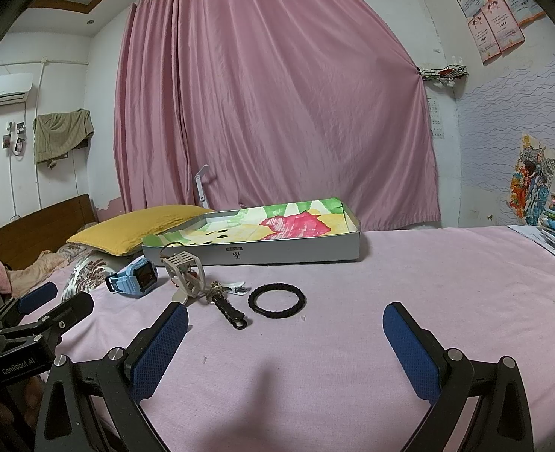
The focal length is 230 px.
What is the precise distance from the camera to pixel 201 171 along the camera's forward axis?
60.34 inches

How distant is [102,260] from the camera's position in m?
0.591

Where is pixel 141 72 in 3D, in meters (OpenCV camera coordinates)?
(-1.130, -1.289, 1.361)

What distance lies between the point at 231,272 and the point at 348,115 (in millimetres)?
1218

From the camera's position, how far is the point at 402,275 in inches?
9.22

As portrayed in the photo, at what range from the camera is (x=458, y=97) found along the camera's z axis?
0.947 m

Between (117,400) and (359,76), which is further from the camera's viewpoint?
(359,76)

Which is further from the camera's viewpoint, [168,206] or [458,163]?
[458,163]

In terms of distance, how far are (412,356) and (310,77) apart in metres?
1.448

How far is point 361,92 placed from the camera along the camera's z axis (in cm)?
111.7

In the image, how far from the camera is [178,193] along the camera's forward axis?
5.446 feet

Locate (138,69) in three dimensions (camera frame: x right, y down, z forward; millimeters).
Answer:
(-1210, -1376, 1383)

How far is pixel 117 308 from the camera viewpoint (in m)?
0.225

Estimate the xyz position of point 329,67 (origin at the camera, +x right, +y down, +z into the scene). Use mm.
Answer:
(298, -946, 1116)

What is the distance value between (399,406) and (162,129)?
1.861 m

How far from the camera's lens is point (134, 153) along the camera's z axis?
164.5 centimetres

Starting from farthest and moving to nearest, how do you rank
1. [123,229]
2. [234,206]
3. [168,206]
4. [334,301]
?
[234,206], [168,206], [123,229], [334,301]

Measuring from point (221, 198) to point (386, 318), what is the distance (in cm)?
157.8

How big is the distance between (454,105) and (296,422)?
170.0 centimetres

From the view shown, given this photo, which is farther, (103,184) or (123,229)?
(103,184)

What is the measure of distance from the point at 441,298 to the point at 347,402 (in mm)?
147

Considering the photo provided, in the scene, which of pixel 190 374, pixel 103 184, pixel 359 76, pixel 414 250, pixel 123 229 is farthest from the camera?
pixel 103 184

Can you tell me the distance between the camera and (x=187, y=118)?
56.95 inches
